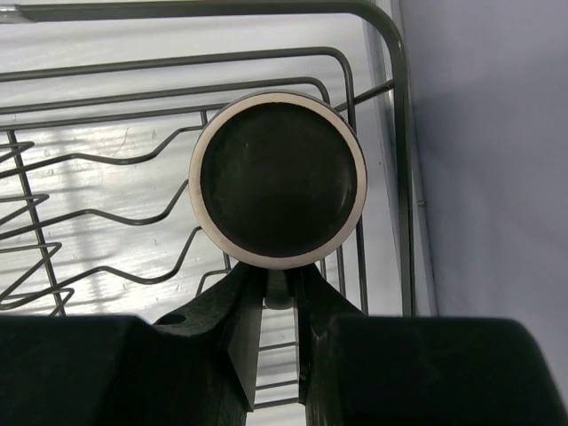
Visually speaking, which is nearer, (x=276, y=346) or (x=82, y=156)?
(x=82, y=156)

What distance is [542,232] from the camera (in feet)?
0.58

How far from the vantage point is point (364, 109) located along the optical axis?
0.779 ft

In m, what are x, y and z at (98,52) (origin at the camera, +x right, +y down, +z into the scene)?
(-0.119, -0.098, 0.213)

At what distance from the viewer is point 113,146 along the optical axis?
0.23 metres

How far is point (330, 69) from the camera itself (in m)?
0.23

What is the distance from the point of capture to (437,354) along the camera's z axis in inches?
1.25

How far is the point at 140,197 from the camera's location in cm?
23.3

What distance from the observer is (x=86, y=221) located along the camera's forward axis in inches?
9.16

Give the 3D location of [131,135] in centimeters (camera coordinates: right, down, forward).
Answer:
(-10.3, -4.9, 22.4)

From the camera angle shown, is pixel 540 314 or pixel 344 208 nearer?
pixel 344 208

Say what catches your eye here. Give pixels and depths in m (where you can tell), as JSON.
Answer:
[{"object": "small dark brown cup", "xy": [278, 190], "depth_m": 0.099}, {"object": "black wire dish rack", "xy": [89, 223]}]

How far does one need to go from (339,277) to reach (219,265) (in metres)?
0.09

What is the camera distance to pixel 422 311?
300 millimetres

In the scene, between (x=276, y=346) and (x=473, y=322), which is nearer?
(x=473, y=322)

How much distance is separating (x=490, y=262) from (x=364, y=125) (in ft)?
0.40

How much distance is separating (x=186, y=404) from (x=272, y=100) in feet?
0.23

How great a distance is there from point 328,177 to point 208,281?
177 millimetres
